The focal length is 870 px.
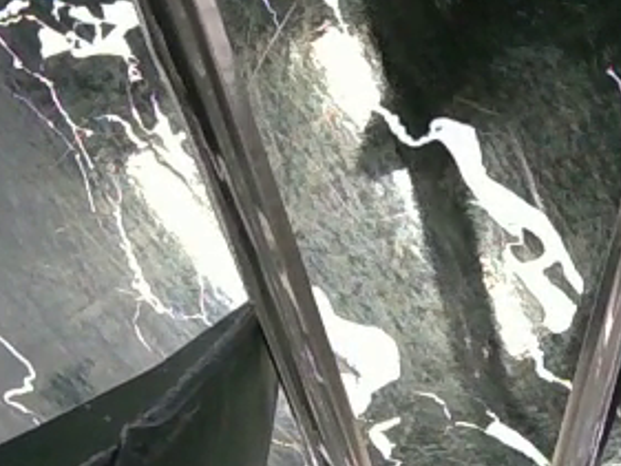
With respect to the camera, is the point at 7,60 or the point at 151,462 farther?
the point at 7,60

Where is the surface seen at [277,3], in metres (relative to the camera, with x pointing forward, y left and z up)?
(0.158, 0.006, 0.041)

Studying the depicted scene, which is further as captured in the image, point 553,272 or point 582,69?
point 553,272

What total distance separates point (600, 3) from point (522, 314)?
6.7 centimetres

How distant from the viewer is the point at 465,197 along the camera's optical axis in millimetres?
166

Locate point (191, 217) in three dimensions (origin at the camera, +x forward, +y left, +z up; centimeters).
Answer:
(19.1, 2.5, 0.3)

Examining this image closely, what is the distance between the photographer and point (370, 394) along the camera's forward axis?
7.93 inches

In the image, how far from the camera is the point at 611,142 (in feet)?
0.491

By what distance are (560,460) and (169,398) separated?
117mm

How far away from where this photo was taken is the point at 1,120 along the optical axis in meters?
0.194

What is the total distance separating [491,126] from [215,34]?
0.054 metres

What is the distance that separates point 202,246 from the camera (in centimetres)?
19.4

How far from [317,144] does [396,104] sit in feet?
0.062

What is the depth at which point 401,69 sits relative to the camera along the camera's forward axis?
156mm

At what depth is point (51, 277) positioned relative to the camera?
21.4 centimetres

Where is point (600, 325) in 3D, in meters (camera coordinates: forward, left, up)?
(0.170, -0.059, -0.019)

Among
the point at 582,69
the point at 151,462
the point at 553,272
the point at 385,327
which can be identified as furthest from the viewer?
the point at 385,327

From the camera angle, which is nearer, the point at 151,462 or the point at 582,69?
the point at 151,462

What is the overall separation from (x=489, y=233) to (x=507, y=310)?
19 mm

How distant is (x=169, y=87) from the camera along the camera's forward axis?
0.566ft

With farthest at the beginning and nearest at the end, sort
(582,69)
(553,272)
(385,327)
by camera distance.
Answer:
(385,327) > (553,272) > (582,69)

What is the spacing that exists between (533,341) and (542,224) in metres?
0.029

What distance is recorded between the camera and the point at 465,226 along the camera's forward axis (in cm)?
16.9
